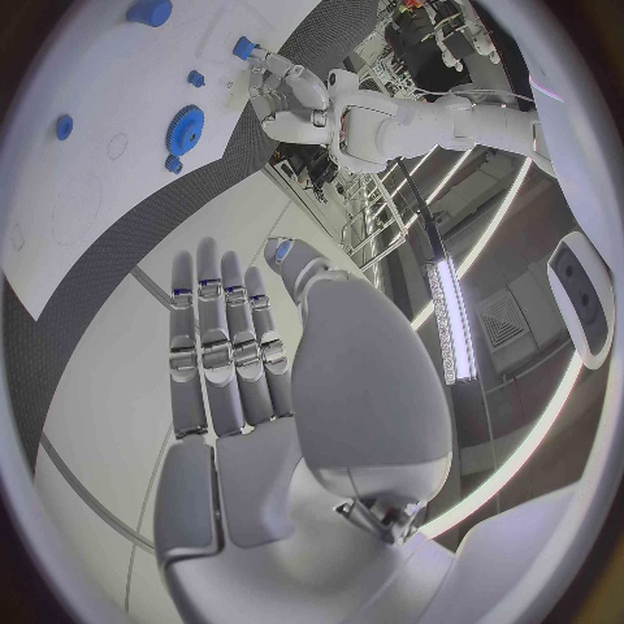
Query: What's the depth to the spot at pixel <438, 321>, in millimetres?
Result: Looking through the camera, the spot at pixel <438, 321> is about 485 millimetres away.
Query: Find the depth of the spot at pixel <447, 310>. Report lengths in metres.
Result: The range from the camera to the spot at pixel <447, 310> is 0.477 metres.
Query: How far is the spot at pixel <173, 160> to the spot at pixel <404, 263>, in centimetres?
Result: Measured in 3D, the distance from the spot at pixel <173, 160> to the spot at pixel <404, 263> is 246.5 centimetres.
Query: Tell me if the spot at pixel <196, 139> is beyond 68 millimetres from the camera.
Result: yes
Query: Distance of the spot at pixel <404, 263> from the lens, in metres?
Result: Along the camera's viewing axis, the spot at pixel <404, 263> is 2.092 metres out.
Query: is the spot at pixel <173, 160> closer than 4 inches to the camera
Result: no
